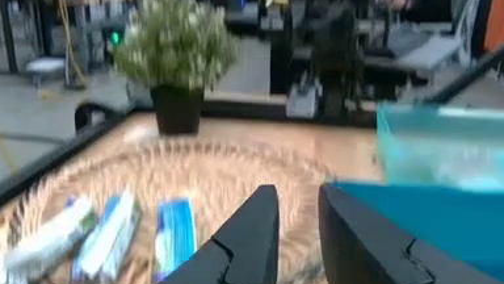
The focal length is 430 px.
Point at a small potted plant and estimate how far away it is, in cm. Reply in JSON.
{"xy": [177, 50], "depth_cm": 60.4}
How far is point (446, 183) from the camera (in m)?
0.516
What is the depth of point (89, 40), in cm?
466.3
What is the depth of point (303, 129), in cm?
73.7
